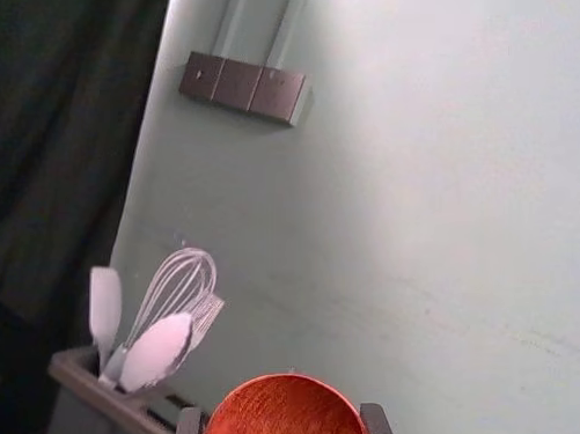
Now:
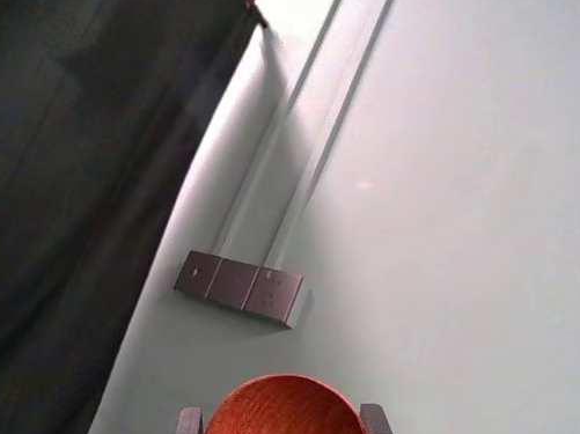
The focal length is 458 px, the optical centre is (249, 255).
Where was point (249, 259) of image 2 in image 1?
[251, 59]
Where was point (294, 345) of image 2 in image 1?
[297, 143]
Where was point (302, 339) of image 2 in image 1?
[305, 137]
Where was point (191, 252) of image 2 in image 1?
[192, 53]
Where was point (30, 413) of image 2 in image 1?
[66, 212]
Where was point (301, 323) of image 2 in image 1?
[303, 121]
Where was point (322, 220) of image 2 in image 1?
[323, 15]
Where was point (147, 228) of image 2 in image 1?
[145, 28]
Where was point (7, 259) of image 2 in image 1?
[17, 69]
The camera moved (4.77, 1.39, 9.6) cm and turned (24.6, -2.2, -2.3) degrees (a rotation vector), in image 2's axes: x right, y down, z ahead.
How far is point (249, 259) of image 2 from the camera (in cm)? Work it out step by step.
In image 1: (251, 59)
Lens distortion: small
Corrected for the turn = (251, 59) rotated by (-24.6, 2.2, 2.3) degrees = (271, 267)
Parallax in x = 271 - 249 = 22 px
Pixels from centre = 271 - 249 = 22 px
Depth = (focal length * move right - pixels from centre * move ahead) / parallax = (458 * 4.77 - 22 * 9.6) / 22 = (2184.66 - 211.2) / 22 = 1973.46 / 22 = 89.7 cm
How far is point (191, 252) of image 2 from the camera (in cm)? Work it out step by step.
In image 1: (192, 53)
Lens distortion: small
Corrected for the turn = (192, 53) rotated by (-24.6, 2.2, 2.3) degrees = (218, 260)
Parallax in x = 218 - 191 = 27 px
Pixels from centre = 218 - 249 = -31 px
Depth = (focal length * move right - pixels from centre * move ahead) / parallax = (458 * 4.77 - (-31) * 9.6) / 27 = (2184.66 - (-297.6)) / 27 = 2482.26 / 27 = 91.9 cm
